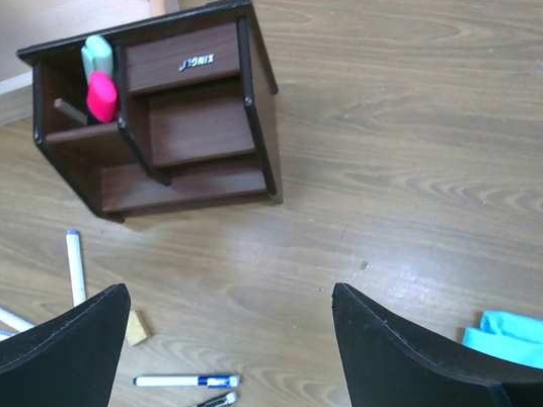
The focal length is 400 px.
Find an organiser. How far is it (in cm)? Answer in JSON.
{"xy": [191, 140], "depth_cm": 34.2}
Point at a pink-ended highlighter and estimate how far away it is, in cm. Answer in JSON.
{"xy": [103, 96], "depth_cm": 29.5}
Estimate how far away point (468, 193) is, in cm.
36.9
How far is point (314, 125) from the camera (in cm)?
41.1
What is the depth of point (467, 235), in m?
0.36
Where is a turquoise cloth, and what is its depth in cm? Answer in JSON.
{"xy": [518, 339], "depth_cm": 32.3}
